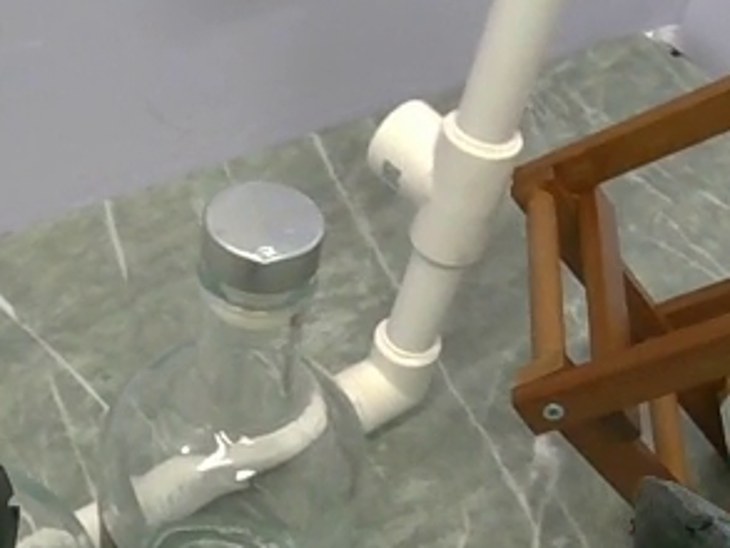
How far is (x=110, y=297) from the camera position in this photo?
584 millimetres

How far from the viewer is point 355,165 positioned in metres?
0.70

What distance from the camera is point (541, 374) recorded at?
0.38 meters

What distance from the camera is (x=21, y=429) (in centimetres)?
51.4

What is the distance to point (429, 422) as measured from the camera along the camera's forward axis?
0.56 metres

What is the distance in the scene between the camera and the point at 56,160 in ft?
1.97

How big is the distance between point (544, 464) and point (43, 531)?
1.009 feet

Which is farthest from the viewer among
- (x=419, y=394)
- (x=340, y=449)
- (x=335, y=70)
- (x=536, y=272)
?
(x=335, y=70)

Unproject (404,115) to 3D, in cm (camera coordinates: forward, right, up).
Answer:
(46.8, 1.7, 6.7)

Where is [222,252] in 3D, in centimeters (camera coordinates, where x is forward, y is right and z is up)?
(28.5, -3.7, 0.5)

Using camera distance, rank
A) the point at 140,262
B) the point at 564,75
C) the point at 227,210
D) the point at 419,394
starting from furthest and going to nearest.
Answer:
the point at 564,75, the point at 140,262, the point at 419,394, the point at 227,210

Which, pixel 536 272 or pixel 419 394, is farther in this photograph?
pixel 419 394

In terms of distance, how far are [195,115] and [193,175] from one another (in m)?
0.04

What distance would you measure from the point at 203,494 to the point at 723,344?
17.3 cm

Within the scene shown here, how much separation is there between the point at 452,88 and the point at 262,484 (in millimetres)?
490

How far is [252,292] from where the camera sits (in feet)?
0.95

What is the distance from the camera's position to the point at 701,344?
34.6cm

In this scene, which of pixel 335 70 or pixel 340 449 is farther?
pixel 335 70

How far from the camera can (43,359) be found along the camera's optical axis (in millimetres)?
546

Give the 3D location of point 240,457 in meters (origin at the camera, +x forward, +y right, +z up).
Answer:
(0.340, -0.040, -0.059)

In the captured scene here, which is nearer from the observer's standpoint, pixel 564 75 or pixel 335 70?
pixel 335 70

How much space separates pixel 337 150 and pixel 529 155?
133mm

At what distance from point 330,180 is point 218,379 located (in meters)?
0.38
